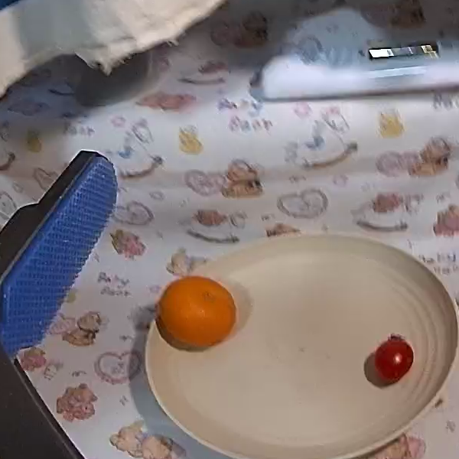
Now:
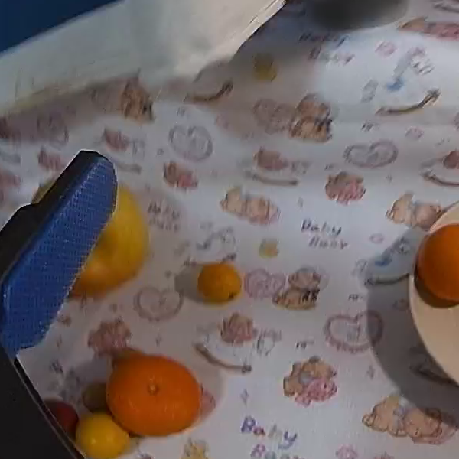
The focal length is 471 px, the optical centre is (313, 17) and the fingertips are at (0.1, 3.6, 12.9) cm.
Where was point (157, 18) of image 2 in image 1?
out of view
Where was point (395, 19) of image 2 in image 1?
[137, 94]
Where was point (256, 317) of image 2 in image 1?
[48, 350]
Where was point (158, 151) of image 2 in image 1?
out of view
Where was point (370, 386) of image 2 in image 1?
[120, 412]
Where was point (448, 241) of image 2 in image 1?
[183, 293]
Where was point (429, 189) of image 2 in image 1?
[199, 244]
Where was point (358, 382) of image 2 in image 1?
[111, 408]
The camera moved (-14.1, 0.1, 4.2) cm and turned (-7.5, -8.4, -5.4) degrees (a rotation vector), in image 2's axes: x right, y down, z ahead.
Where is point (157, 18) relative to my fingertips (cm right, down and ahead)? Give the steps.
Same point in image 1: out of view, so can't triangulate
Depth ≈ 19.3 cm
Right of the camera ≈ -6.7 cm
Down from the camera ≈ 0.0 cm
From the fingertips = (right, down, depth) − fingertips = (-6.7, 0.0, 19.3) − (0.1, 3.6, 12.9) = (-6.8, -3.6, 6.4) cm
Is that point where the fingertips would close? no
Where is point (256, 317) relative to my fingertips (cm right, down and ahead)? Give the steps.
Same point in image 1: (48, 350)
Lens distortion: too large to triangulate
Depth ≈ 25.3 cm
Right of the camera ≈ -3.6 cm
Down from the camera ≈ 19.0 cm
From the fingertips = (right, down, depth) − fingertips = (-3.6, 19.0, 25.3) − (0.1, 3.6, 12.9) = (-3.7, 15.4, 12.4) cm
Is that point where the fingertips would close? no
